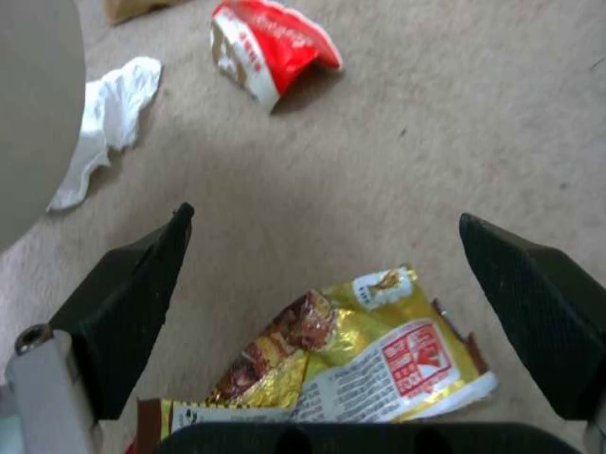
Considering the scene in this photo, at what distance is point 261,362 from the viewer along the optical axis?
0.181 m

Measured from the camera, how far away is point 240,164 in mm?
296

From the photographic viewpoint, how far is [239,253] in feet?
0.841

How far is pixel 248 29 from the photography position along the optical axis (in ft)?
1.017

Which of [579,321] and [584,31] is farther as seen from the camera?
[584,31]

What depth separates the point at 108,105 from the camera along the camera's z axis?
35.1cm

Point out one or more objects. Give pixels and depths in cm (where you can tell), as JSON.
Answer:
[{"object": "crumpled wrapper", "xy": [353, 352]}, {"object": "white tissue", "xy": [111, 125], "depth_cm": 33.7}]

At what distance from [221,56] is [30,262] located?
0.789 feet

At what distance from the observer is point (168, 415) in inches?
6.74

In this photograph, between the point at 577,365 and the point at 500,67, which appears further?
the point at 500,67

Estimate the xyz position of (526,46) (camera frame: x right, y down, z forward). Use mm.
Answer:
(196, -120, 271)

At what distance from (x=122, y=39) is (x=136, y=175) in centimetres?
20.8

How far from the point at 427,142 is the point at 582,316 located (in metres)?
0.202

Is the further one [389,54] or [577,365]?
[389,54]

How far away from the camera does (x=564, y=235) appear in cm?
20.4

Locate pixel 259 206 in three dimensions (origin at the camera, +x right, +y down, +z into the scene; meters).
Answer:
(-0.039, -0.013, 0.272)

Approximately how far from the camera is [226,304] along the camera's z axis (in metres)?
0.239

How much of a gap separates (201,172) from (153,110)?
0.107 m
